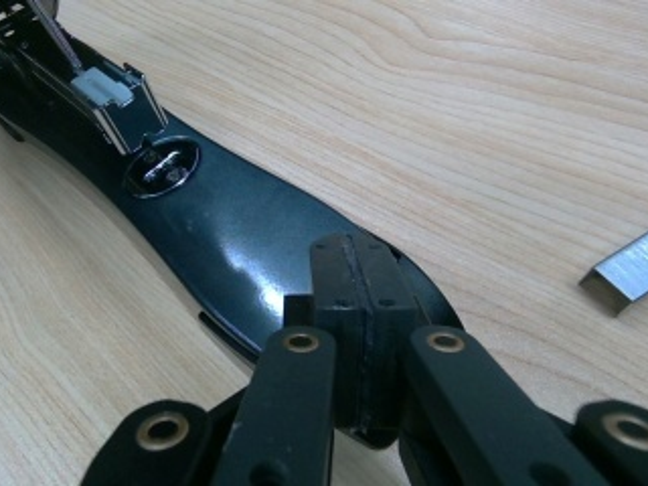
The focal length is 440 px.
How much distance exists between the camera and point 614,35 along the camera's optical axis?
18.3cm

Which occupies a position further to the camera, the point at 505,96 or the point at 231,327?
the point at 505,96

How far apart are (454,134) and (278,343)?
0.403ft

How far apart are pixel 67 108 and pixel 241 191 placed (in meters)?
0.08

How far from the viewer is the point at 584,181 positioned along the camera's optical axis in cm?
14.5

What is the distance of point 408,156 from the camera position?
158mm

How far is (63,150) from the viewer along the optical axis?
154 millimetres

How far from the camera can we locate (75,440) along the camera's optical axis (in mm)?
115

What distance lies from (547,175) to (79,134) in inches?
6.41

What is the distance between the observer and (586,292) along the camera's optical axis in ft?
0.41

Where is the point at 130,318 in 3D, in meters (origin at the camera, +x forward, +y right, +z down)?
(0.133, -0.060, 0.023)

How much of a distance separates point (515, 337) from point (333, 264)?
0.07 metres

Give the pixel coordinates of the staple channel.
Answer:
[96, 96]

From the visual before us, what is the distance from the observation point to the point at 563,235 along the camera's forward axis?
0.14 metres

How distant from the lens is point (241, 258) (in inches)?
4.89

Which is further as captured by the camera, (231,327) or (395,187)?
(395,187)

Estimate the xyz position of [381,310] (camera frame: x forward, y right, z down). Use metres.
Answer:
(0.071, 0.009, 0.011)

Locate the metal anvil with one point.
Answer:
(163, 165)

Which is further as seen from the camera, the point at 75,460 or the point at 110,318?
the point at 110,318
